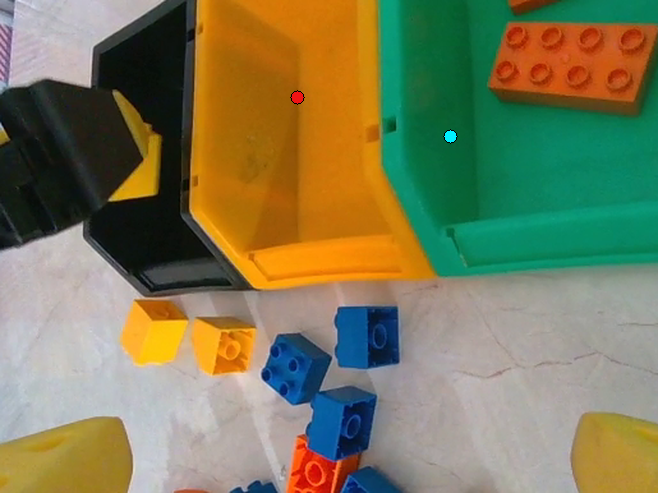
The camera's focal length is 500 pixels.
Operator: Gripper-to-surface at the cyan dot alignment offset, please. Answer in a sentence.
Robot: You'd go 0.047 m right and 0.019 m up.
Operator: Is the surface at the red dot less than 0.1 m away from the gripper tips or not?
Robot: No
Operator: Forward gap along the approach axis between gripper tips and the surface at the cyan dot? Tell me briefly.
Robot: Looks like 0.161 m.
